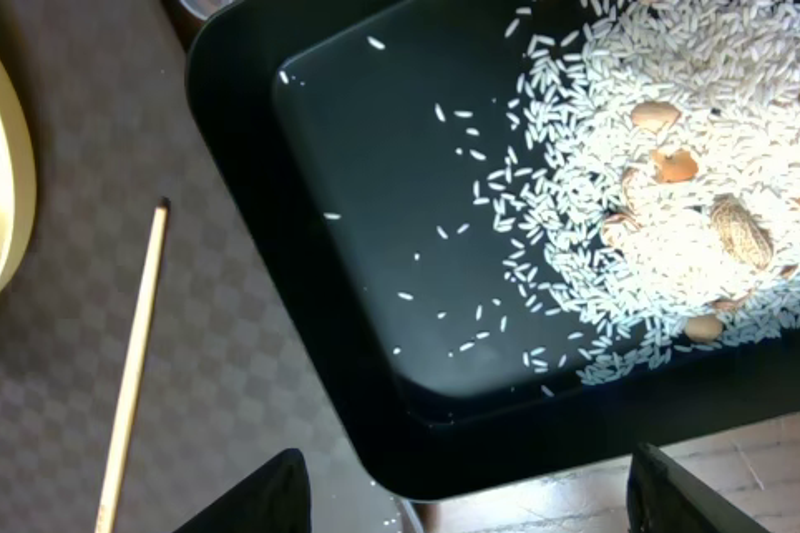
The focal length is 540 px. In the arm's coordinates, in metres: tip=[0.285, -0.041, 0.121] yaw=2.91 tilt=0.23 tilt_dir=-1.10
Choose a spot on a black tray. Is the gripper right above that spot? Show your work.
Black tray: pixel (457, 430)
Spot straight below the gripper: (507, 301)
Offset right in the image ~ -0.021 m
Offset up in the image ~ -0.060 m
Image right, in the arm's axes = (cos(yaw), sin(yaw)) = (cos(2.91), sin(2.91)) = (-0.973, 0.230)
Image up, in the arm's axes = (-sin(yaw), cos(yaw)) = (-0.230, -0.973)
Move = offset right * image right + offset up * image up = -0.021 * (-0.973, 0.230) + (-0.060) * (-0.230, -0.973) = (0.034, 0.054) m
Goal = tip + move = (0.285, -0.041) + (0.034, 0.054) = (0.319, 0.013) m
Length of the move = sqrt(0.034**2 + 0.054**2) = 0.064 m
Lined up (within 0.02 m)? 0.064 >= 0.02, so no
